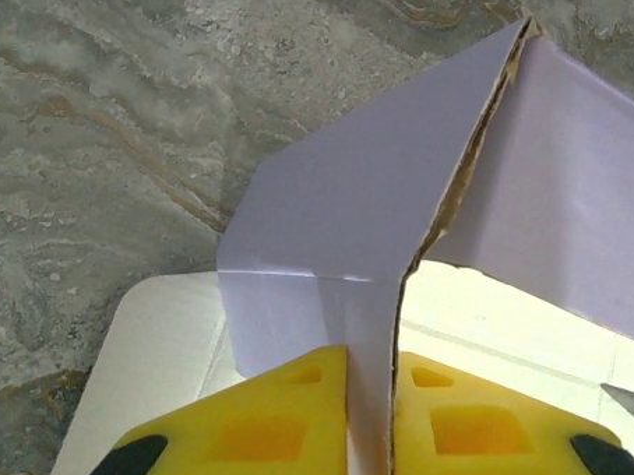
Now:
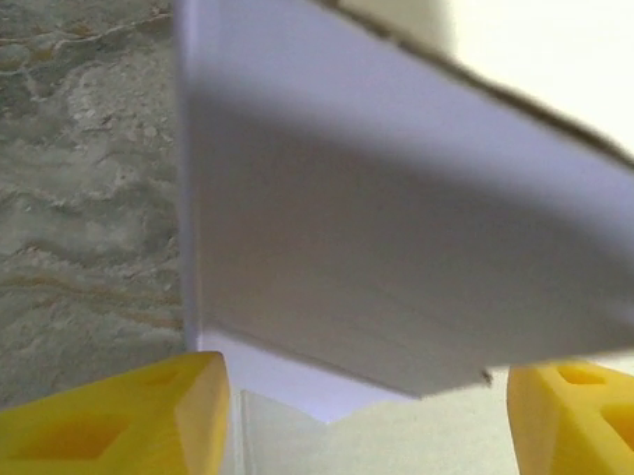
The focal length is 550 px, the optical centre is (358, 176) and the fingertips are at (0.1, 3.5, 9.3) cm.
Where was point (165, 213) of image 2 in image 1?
[217, 120]
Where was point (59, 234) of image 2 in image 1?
[136, 98]
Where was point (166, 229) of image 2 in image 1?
[212, 134]
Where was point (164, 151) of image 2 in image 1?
[238, 71]
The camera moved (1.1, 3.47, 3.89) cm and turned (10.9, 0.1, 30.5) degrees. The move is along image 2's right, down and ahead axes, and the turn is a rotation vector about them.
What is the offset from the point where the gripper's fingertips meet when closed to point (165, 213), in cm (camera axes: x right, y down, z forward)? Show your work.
In image 1: (217, 120)
Lens distortion: small
Corrected for the turn = (217, 120) rotated by (-10.9, -0.1, -30.5) degrees = (233, 301)
Disparity in y = 301 - 213 = 88 px
Pixels from centre = 301 - 176 = 125 px
Depth = (focal length * move down - pixels from centre * move ahead) / disparity = (550 * 3.47 - 125 * 3.89) / 88 = (1908.5 - 486.25) / 88 = 1422.25 / 88 = 16.2 cm
Right of the camera = (x - centre x) * depth / focal length = (165 - 358) * 16.2 / 550 = -5.7 cm
Down from the camera = (y - centre y) * depth / focal length = (213 - 176) * 16.2 / 550 = 1.1 cm
From the fingertips = (right, down, depth) - fingertips = (-5.7, 1.1, 16.2) - (0.1, 3.5, 9.3) = (-5.8, -2.4, 6.9) cm
If I closed now, would that point be between the fingertips? no
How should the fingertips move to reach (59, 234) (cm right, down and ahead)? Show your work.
In image 1: (136, 98)
Lens distortion: small
Corrected for the turn = (136, 98) rotated by (-10.9, -0.1, -30.5) degrees = (151, 323)
Disparity in x = 151 - 59 = 92 px
Pixels from centre = 151 - 358 = -207 px
Depth = (focal length * move right - pixels from centre * move ahead) / disparity = (550 * 1.1 - (-207) * 3.89) / 92 = (605 - (-805.23)) / 92 = 1410.23 / 92 = 15.3 cm
Right of the camera = (x - centre x) * depth / focal length = (59 - 358) * 15.3 / 550 = -8.3 cm
Down from the camera = (y - centre y) * depth / focal length = (234 - 176) * 15.3 / 550 = 1.6 cm
From the fingertips = (right, down, depth) - fingertips = (-8.3, 1.6, 15.3) - (0.1, 3.5, 9.3) = (-8.4, -1.9, 6.0) cm
If I closed now, would that point be between the fingertips? no
